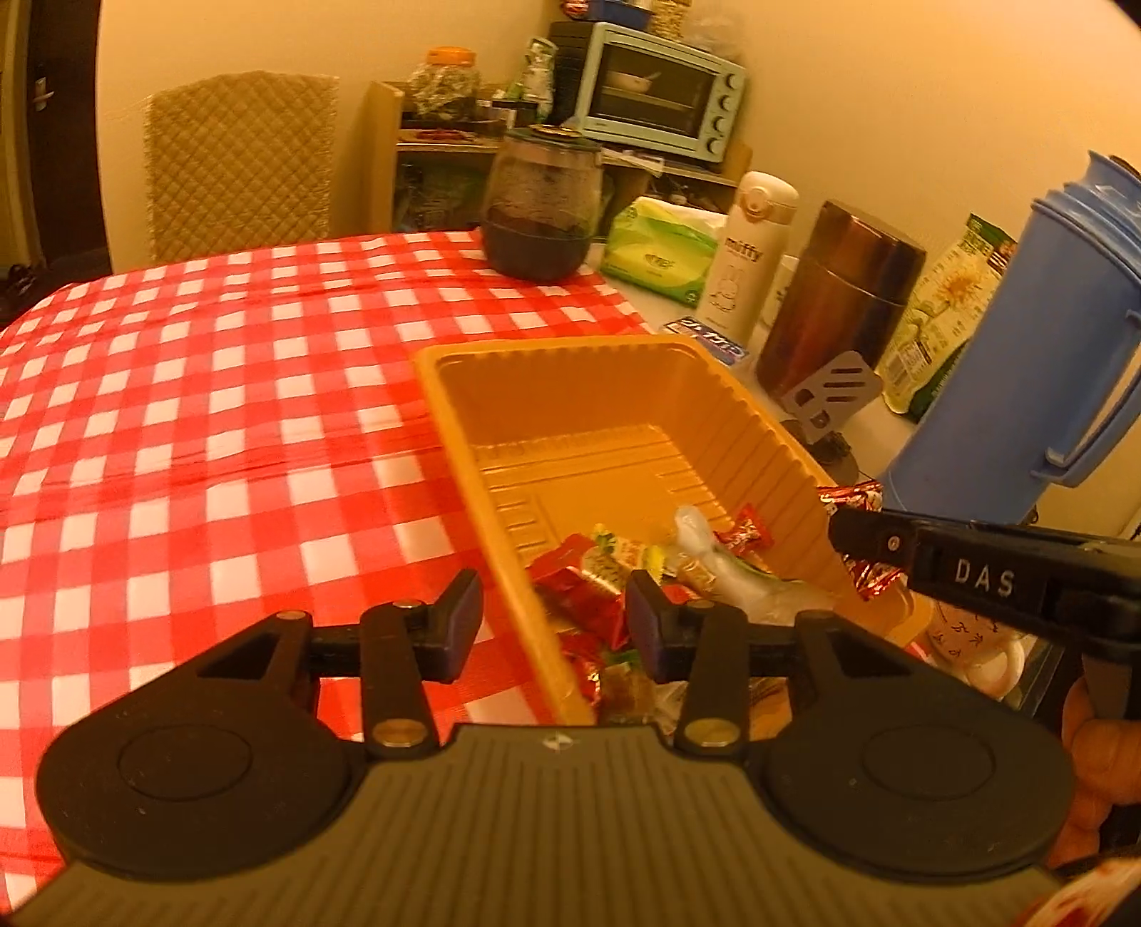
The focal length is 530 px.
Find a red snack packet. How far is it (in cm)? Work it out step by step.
Position in the image: (576, 577)
Edges: (567, 616), (615, 562)
Apparent size = √((615 − 567)² + (616 − 562)²) = 72 px
True size ≈ 3.7 cm
Depth = focal length × true size ÷ apparent size = 530 × 3.7 ÷ 72 = 27.2 cm
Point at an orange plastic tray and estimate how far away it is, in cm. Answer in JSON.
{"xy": [564, 436], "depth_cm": 37.8}
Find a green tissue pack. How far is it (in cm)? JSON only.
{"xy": [659, 246], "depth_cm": 59.4}
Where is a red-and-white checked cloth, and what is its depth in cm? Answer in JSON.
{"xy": [219, 446], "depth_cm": 30.6}
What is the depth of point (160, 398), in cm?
32.6
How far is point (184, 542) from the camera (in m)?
0.248
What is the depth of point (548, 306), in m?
0.524
